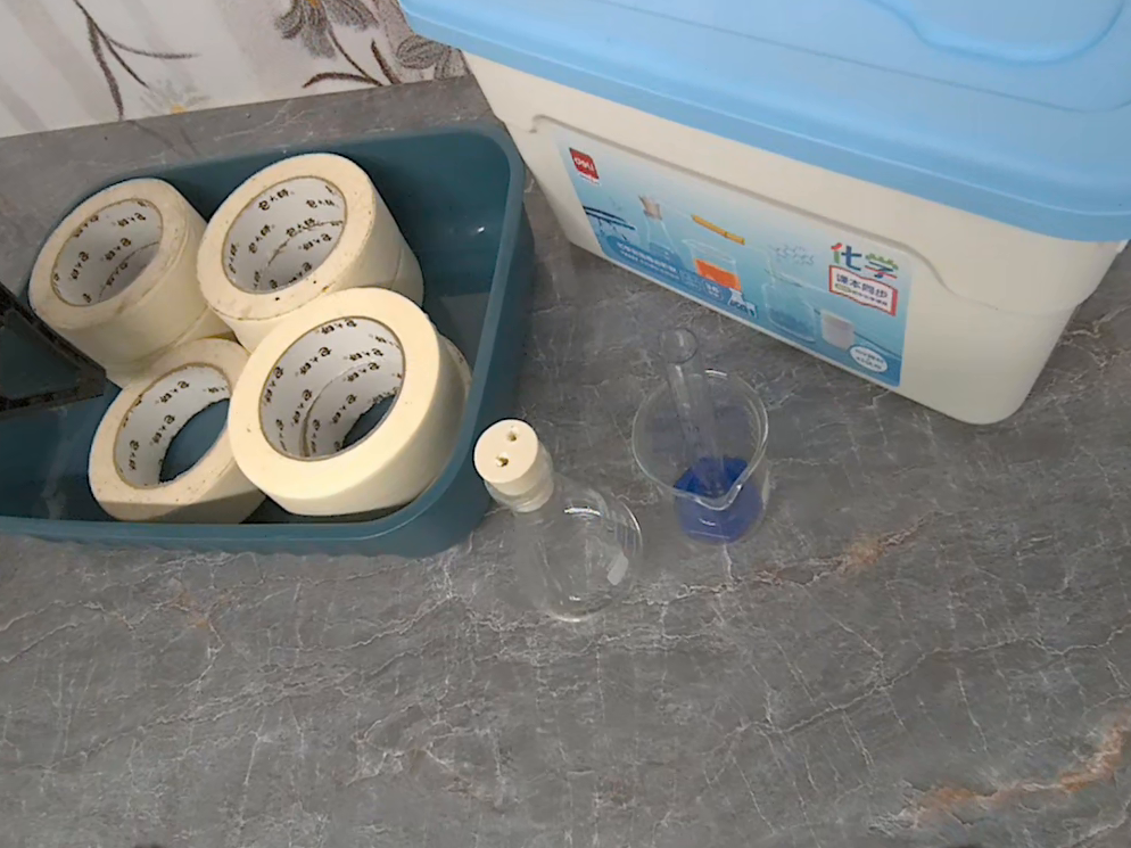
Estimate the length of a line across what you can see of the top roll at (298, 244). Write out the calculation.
Real size: about 12.4 cm
Endpoints: (196, 272), (393, 219)
Size in the image = sqrt((393 - 196)^2 + (272 - 219)^2) = 204 px
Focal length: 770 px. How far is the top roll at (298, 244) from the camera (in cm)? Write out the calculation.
Depth = focal length * real size / size in the image = 770 * 12.4 / 204 = 46.8 cm
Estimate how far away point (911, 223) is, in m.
0.272
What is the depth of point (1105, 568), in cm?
32.7
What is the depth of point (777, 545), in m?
0.371
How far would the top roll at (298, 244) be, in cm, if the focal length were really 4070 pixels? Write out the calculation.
Depth = focal length * real size / size in the image = 4070 * 12.4 / 204 = 247.4 cm
